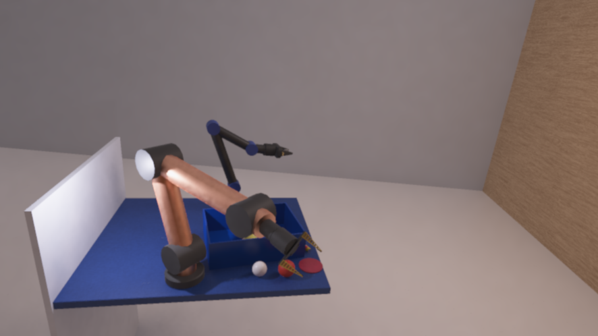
What's the distance between the point at <428, 324> and the coaster at <310, 266>?
Answer:
About 1.45 meters, straight-line.
What's the distance between the point at <175, 277> and the ball at <259, 268>?
Answer:
About 0.30 meters, straight-line.
What's the distance between the point at <202, 280> and the point at <317, 335>?
Answer:
About 1.23 meters, straight-line.
What's the distance between the point at <179, 254> and the point at <171, 283>?
Answer:
About 0.12 meters, straight-line.
Quick sanity check: the ball at <259, 268> more than 0.8 meters out from the camera?
Answer:
yes
is the coaster at <310, 266> nearer to camera compared to the point at <428, 324>
Answer:
yes
Please tell me whether the point at <317, 335> or the point at <175, 277> is farther from the camera.
Answer:
That would be the point at <317, 335>.
Depth estimate for the point at <202, 280>, please.
Answer:
Approximately 1.30 meters.
